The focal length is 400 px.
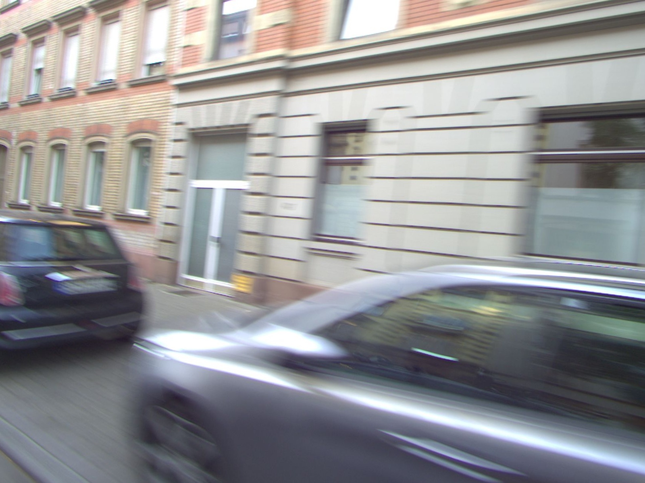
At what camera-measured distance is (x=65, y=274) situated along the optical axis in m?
3.87

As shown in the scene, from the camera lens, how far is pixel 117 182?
10.5 m

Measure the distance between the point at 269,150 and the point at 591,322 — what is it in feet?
22.5

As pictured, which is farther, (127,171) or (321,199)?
(127,171)

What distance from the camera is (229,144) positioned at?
8564 mm

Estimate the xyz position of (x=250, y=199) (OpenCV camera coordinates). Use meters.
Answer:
(-1.39, -0.78, 7.78)

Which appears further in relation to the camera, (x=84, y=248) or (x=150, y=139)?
(x=150, y=139)

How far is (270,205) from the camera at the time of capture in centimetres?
773

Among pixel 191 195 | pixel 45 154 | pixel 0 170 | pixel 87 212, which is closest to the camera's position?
pixel 191 195

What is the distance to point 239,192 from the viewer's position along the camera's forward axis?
831cm

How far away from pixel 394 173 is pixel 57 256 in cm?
468

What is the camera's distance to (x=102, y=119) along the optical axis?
11124 mm

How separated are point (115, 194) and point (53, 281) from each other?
7532 millimetres

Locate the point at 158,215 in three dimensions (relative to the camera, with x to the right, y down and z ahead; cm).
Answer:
(-392, -61, 957)

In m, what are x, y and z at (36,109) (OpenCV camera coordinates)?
(-9.30, -4.12, 13.16)

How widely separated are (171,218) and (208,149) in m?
1.70

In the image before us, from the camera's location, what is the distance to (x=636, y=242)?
5031 mm

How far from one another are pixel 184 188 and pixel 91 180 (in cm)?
446

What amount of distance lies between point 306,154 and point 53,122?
977 centimetres

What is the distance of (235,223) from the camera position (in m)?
8.34

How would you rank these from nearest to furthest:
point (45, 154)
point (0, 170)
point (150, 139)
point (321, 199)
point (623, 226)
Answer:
point (623, 226) < point (321, 199) < point (150, 139) < point (45, 154) < point (0, 170)

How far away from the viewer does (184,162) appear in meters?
8.99

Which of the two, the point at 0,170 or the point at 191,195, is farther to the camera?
the point at 0,170
